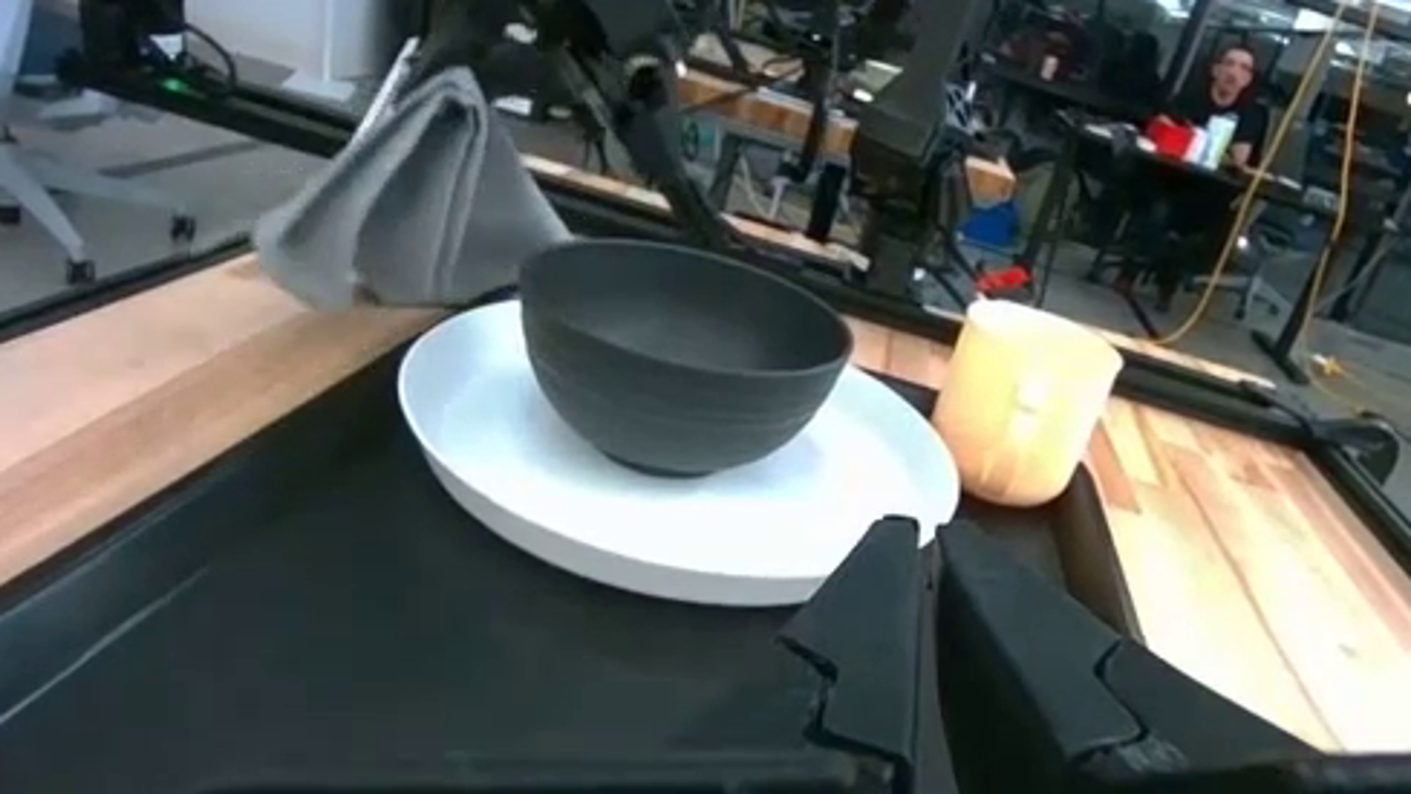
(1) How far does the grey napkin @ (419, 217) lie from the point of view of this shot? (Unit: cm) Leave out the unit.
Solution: 47.7
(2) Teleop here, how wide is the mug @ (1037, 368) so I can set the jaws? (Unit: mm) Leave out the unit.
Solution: 81
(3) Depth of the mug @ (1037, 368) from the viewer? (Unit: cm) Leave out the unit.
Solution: 47.3
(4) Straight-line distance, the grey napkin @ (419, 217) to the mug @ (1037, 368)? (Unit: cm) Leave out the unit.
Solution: 32.1
